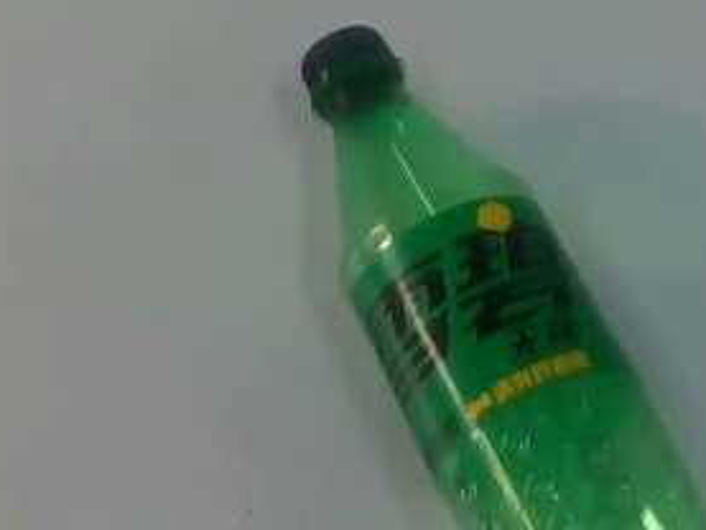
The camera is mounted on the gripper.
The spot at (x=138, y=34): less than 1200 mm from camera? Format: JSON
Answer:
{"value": true}
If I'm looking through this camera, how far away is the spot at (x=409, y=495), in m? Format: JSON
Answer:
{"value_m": 0.444}
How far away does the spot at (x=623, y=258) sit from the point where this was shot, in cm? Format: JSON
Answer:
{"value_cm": 47.9}
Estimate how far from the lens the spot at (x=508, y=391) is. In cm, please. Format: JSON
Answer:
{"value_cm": 39.9}
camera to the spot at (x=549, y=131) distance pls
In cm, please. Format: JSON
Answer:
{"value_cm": 50.4}
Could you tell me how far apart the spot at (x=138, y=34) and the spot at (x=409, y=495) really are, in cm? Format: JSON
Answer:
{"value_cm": 18.8}
